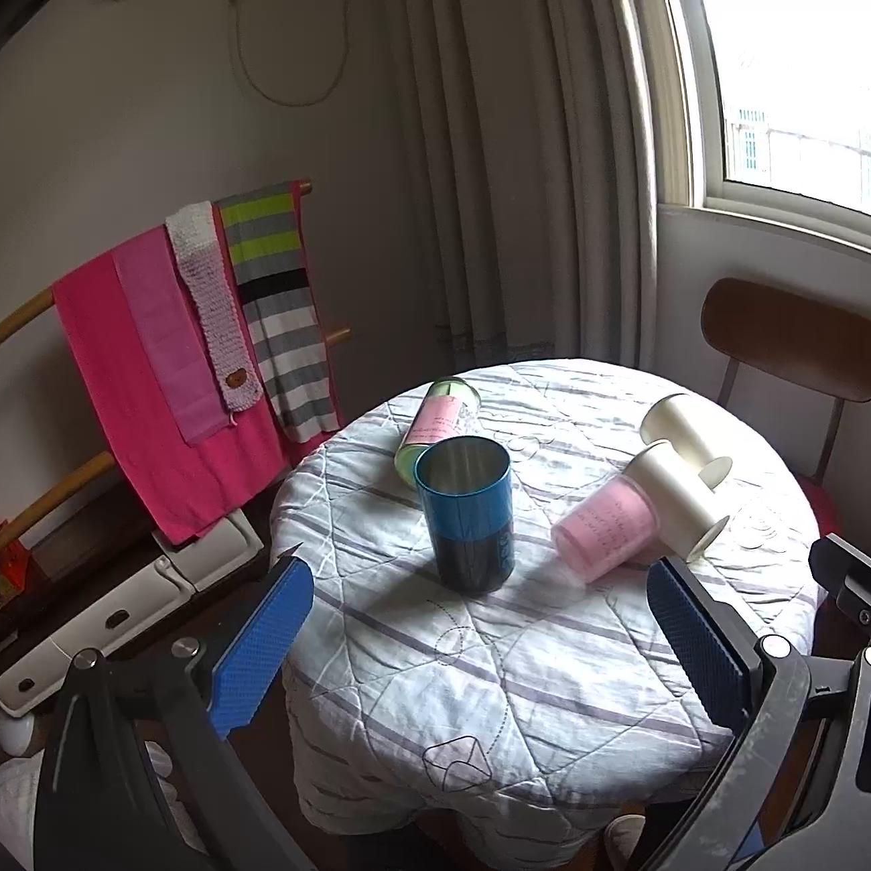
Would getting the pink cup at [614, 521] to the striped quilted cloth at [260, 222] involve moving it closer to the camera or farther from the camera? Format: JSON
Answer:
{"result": "farther"}
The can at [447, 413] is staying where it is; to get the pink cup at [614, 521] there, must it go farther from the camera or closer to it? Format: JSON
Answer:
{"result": "farther"}
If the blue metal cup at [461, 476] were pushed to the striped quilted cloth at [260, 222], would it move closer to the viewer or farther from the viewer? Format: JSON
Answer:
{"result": "farther"}
